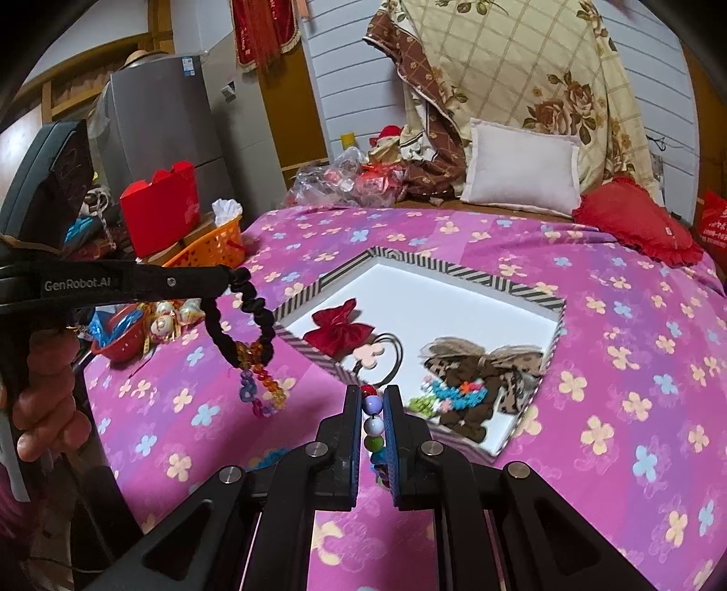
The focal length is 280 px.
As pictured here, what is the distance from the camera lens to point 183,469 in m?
0.237

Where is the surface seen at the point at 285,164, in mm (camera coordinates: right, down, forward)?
(-449, -884, 1340)

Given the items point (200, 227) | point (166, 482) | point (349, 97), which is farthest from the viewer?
point (349, 97)

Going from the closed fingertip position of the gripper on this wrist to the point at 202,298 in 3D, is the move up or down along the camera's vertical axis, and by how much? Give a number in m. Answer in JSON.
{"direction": "up", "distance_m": 0.052}

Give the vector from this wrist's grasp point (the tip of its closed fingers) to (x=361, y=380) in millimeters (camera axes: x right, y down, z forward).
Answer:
(-6, 17, 130)

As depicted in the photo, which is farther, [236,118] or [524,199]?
[236,118]

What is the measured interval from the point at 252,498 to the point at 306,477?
18 millimetres

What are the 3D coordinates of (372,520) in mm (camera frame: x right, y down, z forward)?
(5, 159, 185)

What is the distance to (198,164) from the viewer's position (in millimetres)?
1056

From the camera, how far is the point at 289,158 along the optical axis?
1.304 meters

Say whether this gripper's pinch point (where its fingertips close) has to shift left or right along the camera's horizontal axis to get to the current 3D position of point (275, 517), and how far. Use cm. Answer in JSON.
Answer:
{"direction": "left", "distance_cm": 2.3}

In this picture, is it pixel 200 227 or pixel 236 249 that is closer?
pixel 200 227

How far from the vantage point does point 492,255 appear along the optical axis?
45.9cm

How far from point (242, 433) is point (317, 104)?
1.402 m

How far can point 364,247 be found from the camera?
0.577m

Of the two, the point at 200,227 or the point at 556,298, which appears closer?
the point at 556,298

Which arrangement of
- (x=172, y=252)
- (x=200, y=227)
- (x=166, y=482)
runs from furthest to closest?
(x=200, y=227) → (x=172, y=252) → (x=166, y=482)

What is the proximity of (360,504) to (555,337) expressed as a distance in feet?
0.855

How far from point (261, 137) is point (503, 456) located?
69.93 inches

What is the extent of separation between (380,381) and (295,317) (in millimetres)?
178

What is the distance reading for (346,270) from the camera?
1.488 ft

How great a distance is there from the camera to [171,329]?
44.6 centimetres

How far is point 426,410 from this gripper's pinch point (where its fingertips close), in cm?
12.9

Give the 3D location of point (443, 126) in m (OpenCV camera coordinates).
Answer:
(0.275, -0.699, 0.787)

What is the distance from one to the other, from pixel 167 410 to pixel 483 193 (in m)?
0.975

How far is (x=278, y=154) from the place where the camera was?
4.306 feet

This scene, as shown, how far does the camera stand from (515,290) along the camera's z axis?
1.092 ft
